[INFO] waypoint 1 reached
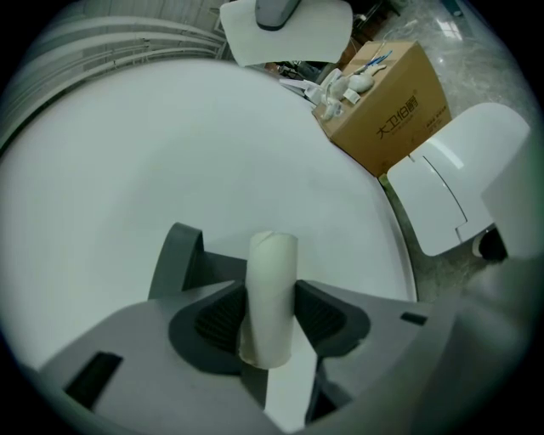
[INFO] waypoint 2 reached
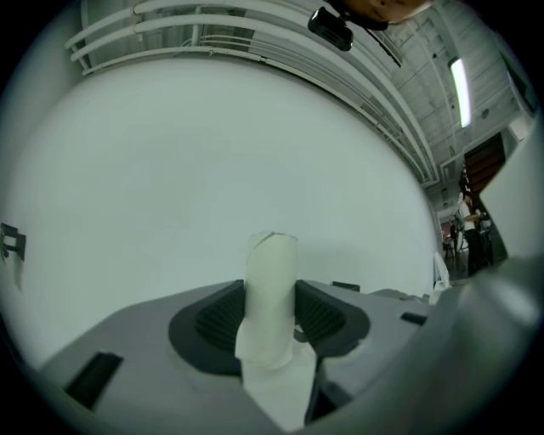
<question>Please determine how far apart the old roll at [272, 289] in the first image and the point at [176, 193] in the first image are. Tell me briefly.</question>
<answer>Around 0.199 m.</answer>
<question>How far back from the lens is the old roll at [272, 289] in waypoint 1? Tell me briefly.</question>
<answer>Somewhere near 0.089 m.</answer>
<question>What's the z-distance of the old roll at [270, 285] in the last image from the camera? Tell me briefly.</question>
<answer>Around 0.100 m.</answer>
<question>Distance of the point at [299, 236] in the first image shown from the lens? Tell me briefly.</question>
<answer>0.240 m, roughly.</answer>
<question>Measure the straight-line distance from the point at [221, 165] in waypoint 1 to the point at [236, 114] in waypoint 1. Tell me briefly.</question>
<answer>Just about 0.269 m.</answer>
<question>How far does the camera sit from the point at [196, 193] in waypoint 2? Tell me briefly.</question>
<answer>About 0.259 m from the camera.</answer>
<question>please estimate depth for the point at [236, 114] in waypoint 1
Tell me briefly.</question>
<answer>0.351 m.</answer>
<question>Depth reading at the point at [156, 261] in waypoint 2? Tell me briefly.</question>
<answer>0.192 m or so.</answer>
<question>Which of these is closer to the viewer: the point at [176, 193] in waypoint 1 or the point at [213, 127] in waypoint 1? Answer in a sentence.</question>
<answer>The point at [176, 193] in waypoint 1 is the nearer one.</answer>
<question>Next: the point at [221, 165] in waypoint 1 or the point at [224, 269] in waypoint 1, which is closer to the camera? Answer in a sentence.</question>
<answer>That's the point at [224, 269] in waypoint 1.</answer>
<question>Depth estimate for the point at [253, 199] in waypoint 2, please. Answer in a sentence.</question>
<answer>That's 0.304 m.</answer>
